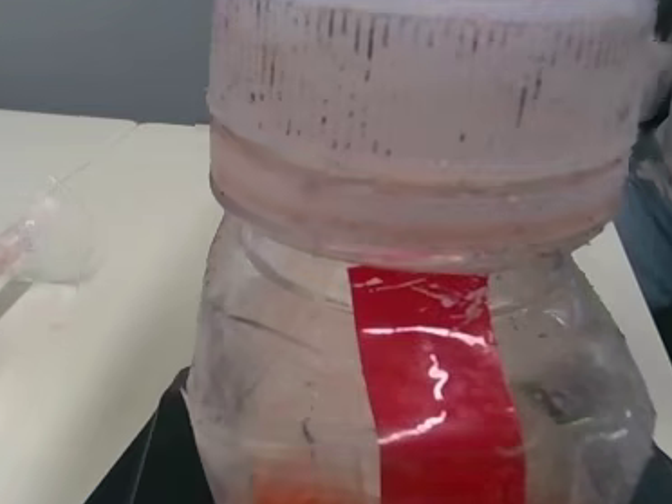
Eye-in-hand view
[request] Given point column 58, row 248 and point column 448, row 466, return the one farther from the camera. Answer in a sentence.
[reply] Point column 58, row 248 is further away.
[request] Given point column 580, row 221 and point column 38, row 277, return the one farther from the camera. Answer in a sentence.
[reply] Point column 38, row 277 is further away.
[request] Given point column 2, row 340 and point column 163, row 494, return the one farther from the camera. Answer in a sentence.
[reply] Point column 2, row 340 is further away.
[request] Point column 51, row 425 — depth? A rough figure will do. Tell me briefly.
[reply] 284 mm.
